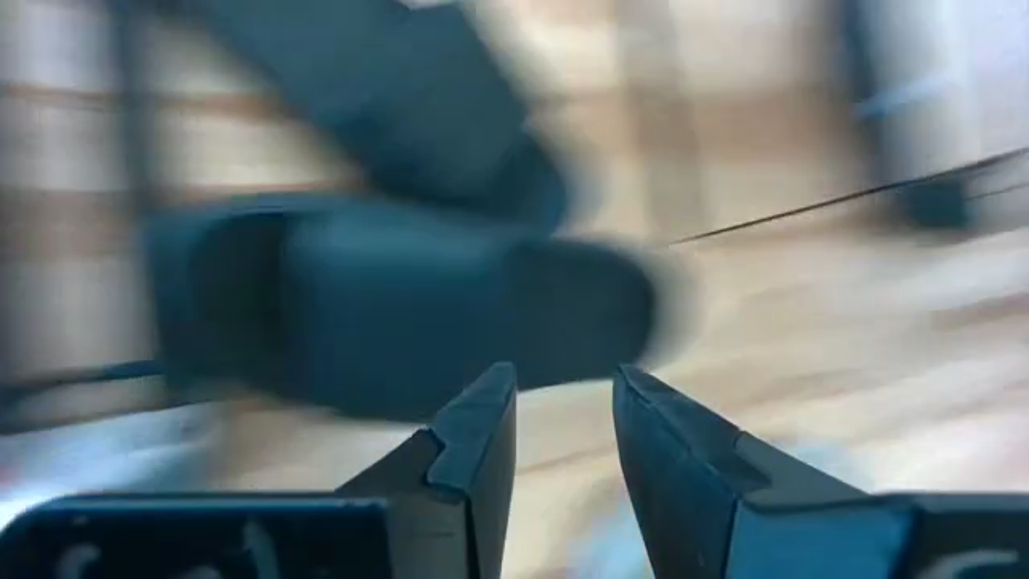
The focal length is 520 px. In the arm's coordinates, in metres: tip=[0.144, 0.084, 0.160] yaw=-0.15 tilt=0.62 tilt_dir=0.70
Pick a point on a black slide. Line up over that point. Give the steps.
Black slide: at (402, 306)
Where the gripper would land: (411, 366)
Error right in the picture ~ -0.005 m
Error up in the picture ~ 0.027 m
Picture right, in the arm's axes = (cos(yaw), sin(yaw)) = (cos(-0.15), sin(-0.15)) = (0.989, -0.149)
Picture up, in the arm's axes = (-sin(yaw), cos(yaw)) = (0.149, 0.989)
Move = error right * picture right + error up * picture up = -0.005 * (0.989, -0.149) + 0.027 * (0.149, 0.989) = (-0.001, 0.027) m
Target = tip + move = (0.144, 0.084) + (-0.001, 0.027) = (0.143, 0.111) m
Distance to move = sqrt((-0.001)**2 + 0.027**2) = 0.027 m
Lined up before moving (within 0.02 m)? 0.027 >= 0.02, so no
